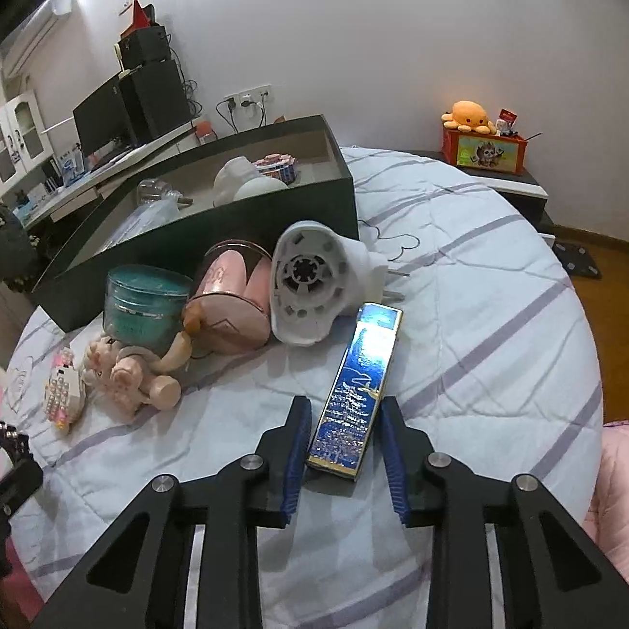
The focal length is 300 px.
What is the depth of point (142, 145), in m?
0.853
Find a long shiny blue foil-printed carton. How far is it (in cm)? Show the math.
Location: (355, 387)
Edges: (333, 382), (381, 396)
Span in the image = sqrt((381 - 333)^2 + (396 - 382)^2) = 50 px
True span: about 1.9 cm
Distance from the camera = focal length * true span / span in the image = 300 * 1.9 / 50 = 11.4 cm
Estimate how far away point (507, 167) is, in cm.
90.0
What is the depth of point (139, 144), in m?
0.846
